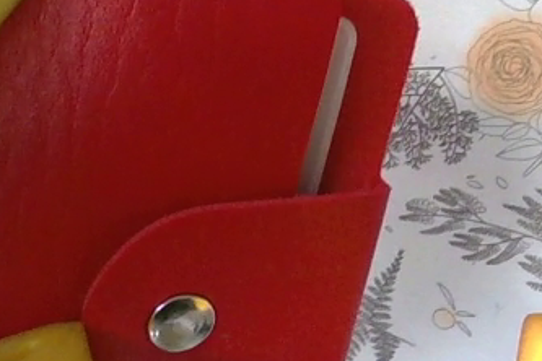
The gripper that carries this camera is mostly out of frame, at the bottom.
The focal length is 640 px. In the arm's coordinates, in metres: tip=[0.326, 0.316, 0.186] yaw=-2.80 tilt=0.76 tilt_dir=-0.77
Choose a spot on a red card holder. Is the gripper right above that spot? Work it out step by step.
Red card holder: pixel (104, 169)
Spot straight below the gripper: (310, 350)
Offset right in the image ≈ -0.016 m
Offset up in the image ≈ 0.024 m
Image right, in the arm's axes = (cos(yaw), sin(yaw)) = (cos(-2.80), sin(-2.80)) = (-0.942, -0.335)
Image up, in the arm's axes = (-sin(yaw), cos(yaw)) = (0.335, -0.942)
Move = offset right * image right + offset up * image up = -0.016 * (-0.942, -0.335) + 0.024 * (0.335, -0.942) = (0.023, -0.017) m
Goal = tip + move = (0.326, 0.316) + (0.023, -0.017) = (0.349, 0.299) m
Length of the move = sqrt(0.023^2 + (-0.017)^2) = 0.029 m
Lined up (within 0.02 m)? 0.029 >= 0.02, so no
